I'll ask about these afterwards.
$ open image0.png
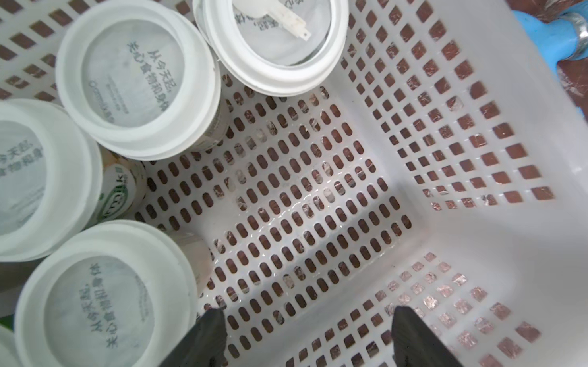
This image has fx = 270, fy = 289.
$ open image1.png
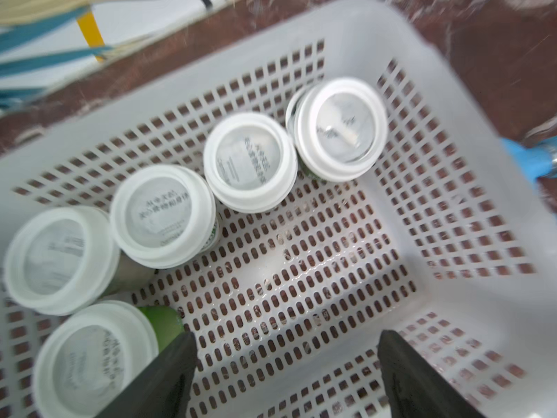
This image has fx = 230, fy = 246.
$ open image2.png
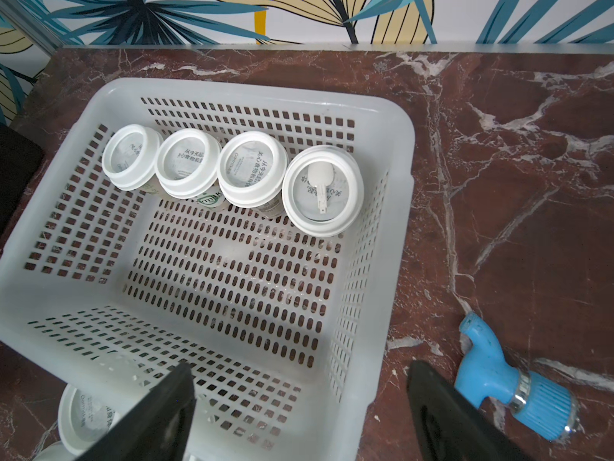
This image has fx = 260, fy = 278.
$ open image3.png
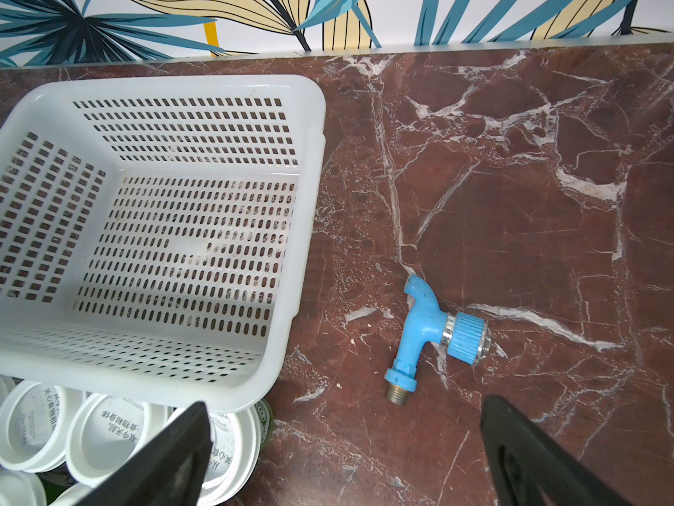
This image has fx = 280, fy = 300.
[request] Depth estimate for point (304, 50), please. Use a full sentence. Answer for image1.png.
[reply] The estimated depth of point (304, 50) from the camera is 17.9 cm.
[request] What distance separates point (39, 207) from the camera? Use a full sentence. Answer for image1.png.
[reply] Relative to the camera, point (39, 207) sits at a depth of 18.6 cm.
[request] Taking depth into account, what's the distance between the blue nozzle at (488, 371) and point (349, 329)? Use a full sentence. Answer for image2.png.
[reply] From the blue nozzle at (488, 371) to point (349, 329) it is 12.4 cm.
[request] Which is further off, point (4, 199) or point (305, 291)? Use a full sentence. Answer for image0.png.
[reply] When point (4, 199) and point (305, 291) are compared by camera distance, the farther is point (305, 291).
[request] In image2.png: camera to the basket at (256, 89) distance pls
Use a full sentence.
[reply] By my estimate, the basket at (256, 89) is 24.0 cm from the camera.
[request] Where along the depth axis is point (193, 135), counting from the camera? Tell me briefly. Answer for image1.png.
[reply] From the lens, point (193, 135) is about 19.5 cm away.
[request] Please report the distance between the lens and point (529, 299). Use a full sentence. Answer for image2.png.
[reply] Seen from the camera, point (529, 299) lies at a depth of 24.6 cm.
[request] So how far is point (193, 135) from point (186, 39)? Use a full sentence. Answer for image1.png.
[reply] A straight line from point (193, 135) to point (186, 39) would be 18.7 cm long.
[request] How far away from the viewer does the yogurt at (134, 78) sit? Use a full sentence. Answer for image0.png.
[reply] The yogurt at (134, 78) appears at a camera distance of 13.3 cm.
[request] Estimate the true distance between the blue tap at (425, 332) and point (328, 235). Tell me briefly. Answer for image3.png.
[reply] Straight-line distance, the blue tap at (425, 332) to point (328, 235): 14.2 cm.
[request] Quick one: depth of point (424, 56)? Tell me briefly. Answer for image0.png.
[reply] The depth at point (424, 56) is 12.8 cm.
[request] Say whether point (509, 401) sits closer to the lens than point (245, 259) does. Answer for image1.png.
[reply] Yep.
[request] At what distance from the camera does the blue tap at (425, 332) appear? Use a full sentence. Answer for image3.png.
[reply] Looking through the camera, the blue tap at (425, 332) is about 25.4 cm away.
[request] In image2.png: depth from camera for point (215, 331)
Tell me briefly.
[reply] The photo places point (215, 331) at a depth of 28.5 cm.
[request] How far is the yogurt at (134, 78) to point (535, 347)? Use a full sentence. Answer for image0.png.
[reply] The real-world distance between the yogurt at (134, 78) and point (535, 347) is approximately 20.9 cm.
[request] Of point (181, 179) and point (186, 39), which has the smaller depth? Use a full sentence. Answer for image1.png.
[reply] Of point (181, 179) and point (186, 39), the shallower in depth is point (181, 179).
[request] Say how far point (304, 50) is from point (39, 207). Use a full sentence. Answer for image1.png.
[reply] A straight line from point (304, 50) to point (39, 207) would be 23.2 cm long.
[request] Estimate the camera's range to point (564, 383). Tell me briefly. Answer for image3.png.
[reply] The depth at point (564, 383) is 24.5 cm.
